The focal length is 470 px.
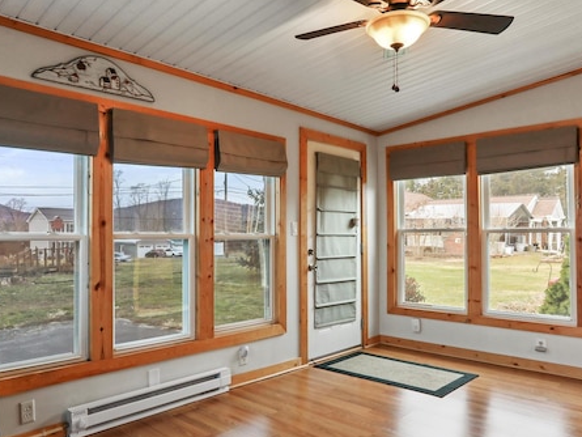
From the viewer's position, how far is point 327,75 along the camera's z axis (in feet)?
12.9

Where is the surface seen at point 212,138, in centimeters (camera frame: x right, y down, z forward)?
(-64, -65, 376)

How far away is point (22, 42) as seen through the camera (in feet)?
8.90

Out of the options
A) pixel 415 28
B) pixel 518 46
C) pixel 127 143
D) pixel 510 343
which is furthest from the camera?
pixel 510 343

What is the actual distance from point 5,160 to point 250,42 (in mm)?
1748

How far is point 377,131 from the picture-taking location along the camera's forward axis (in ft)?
18.2

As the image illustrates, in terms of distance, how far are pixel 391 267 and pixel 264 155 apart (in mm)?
2239

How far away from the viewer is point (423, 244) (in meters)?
5.31

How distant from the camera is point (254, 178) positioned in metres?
4.20

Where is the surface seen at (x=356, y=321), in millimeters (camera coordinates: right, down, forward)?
(714, 1141, 5202)

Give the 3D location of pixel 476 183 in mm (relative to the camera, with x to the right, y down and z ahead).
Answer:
(1867, -345, 4902)

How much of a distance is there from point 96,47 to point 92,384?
2.21 meters

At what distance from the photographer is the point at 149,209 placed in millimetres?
3363

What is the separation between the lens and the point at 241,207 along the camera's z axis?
160 inches

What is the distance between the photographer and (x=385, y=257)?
18.2 ft

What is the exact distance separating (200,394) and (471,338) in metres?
2.87

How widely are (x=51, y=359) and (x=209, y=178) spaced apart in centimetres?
174

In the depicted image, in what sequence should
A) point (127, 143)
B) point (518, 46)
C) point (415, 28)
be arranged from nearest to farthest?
point (415, 28) → point (127, 143) → point (518, 46)

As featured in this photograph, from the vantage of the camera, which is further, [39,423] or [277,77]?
[277,77]

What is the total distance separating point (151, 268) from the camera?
132 inches

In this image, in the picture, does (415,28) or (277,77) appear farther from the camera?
(277,77)

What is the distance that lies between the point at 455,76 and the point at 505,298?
2207 mm
